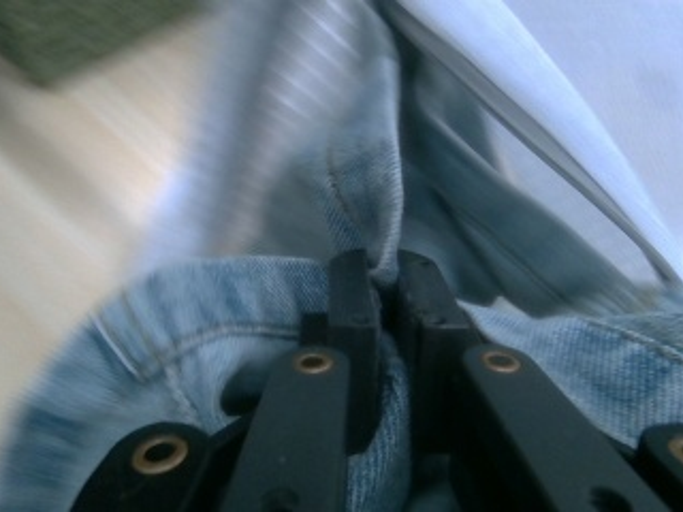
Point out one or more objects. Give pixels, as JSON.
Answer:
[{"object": "mesh", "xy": [652, 107]}, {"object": "denim", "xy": [203, 321]}]

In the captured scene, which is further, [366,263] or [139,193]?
[139,193]

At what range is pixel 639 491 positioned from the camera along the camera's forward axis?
0.05 m

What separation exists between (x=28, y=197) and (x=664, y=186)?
13.32 inches

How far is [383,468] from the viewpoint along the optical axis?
72mm

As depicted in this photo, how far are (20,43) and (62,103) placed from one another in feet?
0.10

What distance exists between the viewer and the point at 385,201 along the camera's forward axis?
3.85 inches

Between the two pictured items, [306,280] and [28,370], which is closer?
[306,280]

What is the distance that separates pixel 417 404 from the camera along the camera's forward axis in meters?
0.08

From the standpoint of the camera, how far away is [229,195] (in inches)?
8.68

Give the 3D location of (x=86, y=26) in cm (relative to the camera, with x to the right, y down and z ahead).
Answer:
(-12.5, -11.2, 22.3)

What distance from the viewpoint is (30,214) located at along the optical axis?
0.20m

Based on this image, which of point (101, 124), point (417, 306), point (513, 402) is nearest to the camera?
point (513, 402)

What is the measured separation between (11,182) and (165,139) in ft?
0.23

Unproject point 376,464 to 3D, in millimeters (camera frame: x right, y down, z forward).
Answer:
(6, 33, 72)

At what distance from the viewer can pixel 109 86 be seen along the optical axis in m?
0.24

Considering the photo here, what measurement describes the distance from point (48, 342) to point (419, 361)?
16.3 cm

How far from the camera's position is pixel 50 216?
20.0 cm
